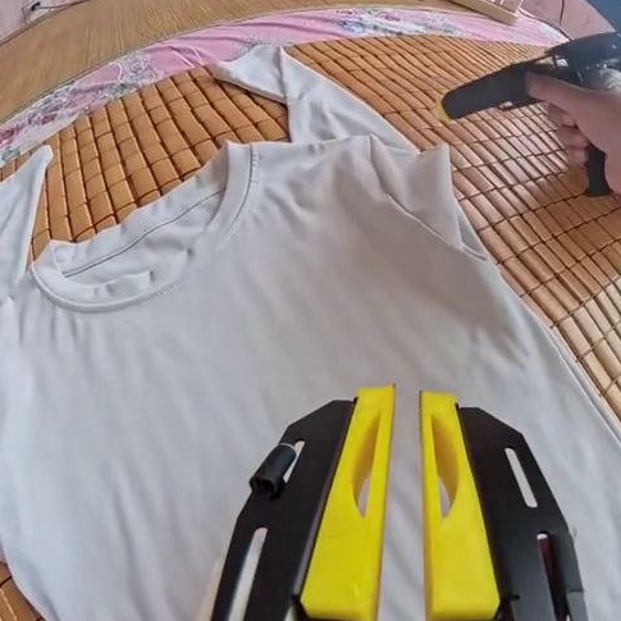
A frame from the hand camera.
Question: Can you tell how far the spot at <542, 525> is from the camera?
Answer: 5.6 centimetres.

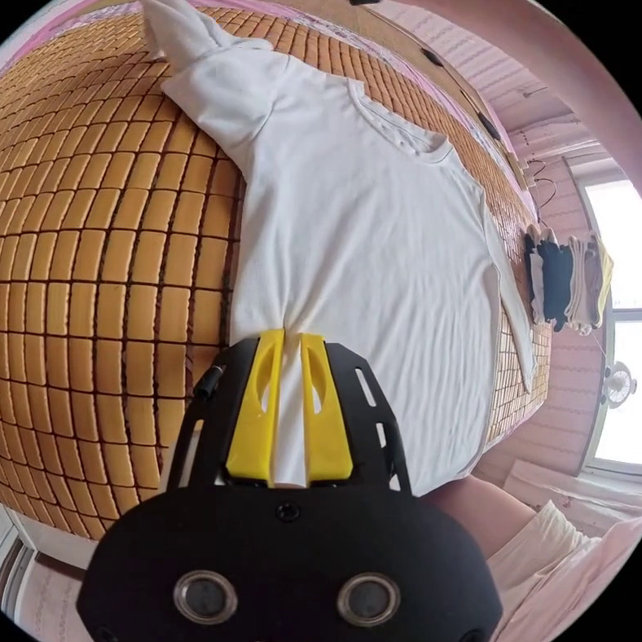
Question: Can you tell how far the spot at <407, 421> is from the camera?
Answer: 26.6 centimetres.

